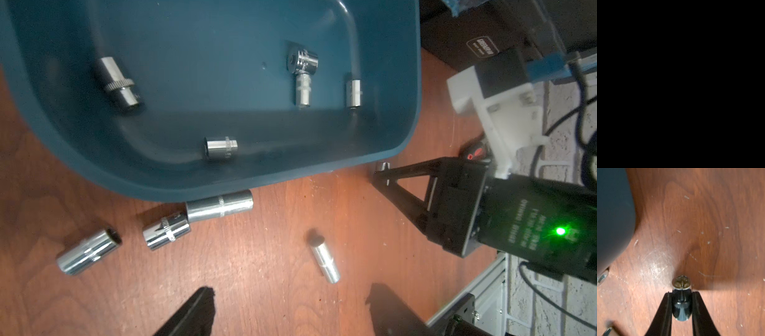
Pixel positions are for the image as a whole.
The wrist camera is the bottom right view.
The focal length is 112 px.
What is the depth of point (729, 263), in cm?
9.2
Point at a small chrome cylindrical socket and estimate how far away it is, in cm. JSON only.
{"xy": [681, 284], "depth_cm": 9.1}
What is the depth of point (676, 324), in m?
0.118
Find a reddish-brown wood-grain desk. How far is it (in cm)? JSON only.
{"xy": [753, 206], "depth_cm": 7.9}
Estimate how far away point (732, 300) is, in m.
0.103
